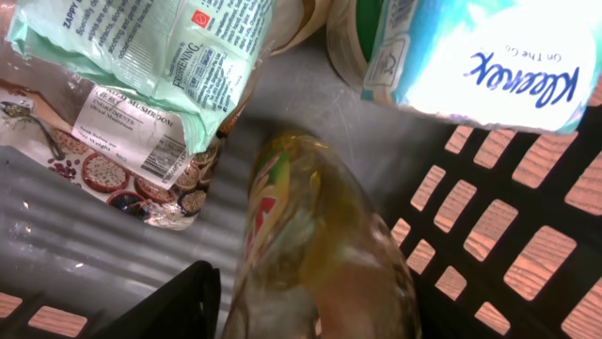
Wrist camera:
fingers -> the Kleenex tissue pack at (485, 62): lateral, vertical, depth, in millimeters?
right by 41 / up by 64 / back by 0
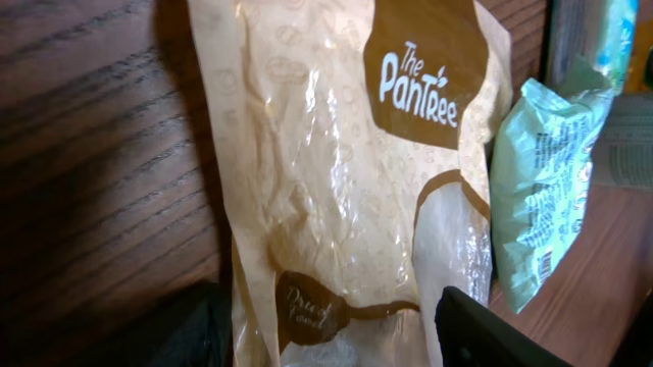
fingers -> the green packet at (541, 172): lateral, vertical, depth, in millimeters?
right by 99 / up by 11 / forward by 67
